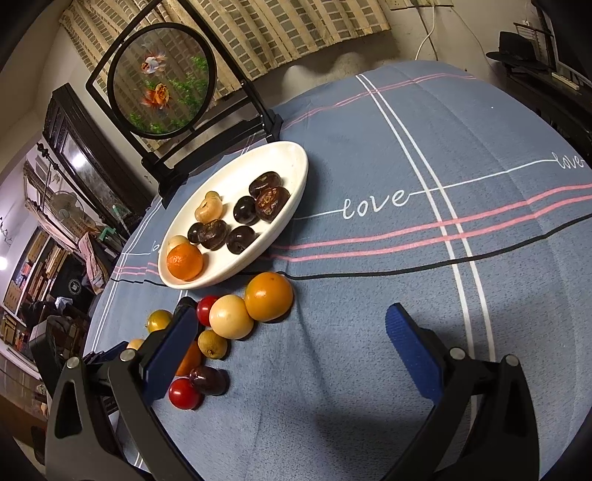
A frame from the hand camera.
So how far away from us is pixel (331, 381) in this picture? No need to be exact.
13 cm
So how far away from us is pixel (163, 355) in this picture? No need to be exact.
7 cm
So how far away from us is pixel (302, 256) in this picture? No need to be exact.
21 cm
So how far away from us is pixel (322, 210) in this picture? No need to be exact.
23 cm
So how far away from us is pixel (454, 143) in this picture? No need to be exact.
18 cm
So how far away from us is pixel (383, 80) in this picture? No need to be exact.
35 cm
